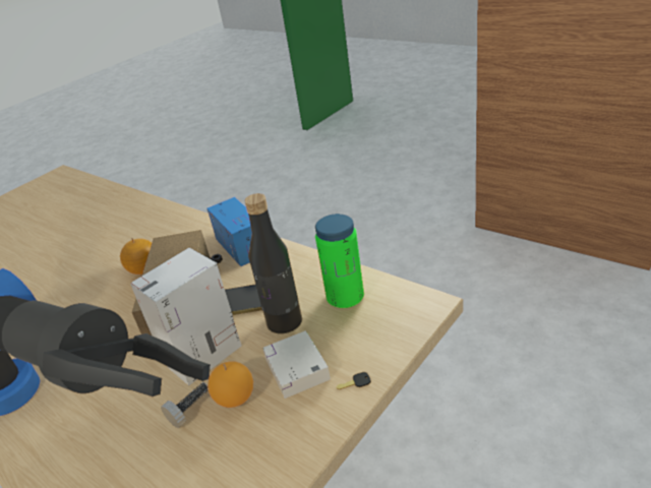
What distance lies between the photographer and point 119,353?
20.07 inches

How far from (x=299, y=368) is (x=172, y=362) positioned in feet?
1.051

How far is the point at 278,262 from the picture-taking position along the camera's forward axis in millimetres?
814

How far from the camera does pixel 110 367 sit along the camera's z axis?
1.406 feet

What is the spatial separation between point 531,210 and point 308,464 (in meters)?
1.595

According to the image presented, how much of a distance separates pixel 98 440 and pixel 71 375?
387 millimetres

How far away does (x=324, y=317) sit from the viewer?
0.904m

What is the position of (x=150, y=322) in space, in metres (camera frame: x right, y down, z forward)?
(-0.254, 0.114, 0.801)

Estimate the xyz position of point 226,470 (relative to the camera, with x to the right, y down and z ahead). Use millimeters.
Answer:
(-124, 282, 695)

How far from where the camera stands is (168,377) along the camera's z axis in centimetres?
84.0

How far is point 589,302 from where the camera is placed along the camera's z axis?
5.934 feet

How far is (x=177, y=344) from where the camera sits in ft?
2.556

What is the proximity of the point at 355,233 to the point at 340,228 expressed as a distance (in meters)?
0.030

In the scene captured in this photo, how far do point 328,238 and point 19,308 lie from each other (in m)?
0.438

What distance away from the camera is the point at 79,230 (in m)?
1.264

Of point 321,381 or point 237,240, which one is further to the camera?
point 237,240

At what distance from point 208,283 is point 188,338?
84 millimetres

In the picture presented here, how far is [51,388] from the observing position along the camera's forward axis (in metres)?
0.854

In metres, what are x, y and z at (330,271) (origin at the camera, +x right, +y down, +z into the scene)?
(0.007, 0.044, 0.873)
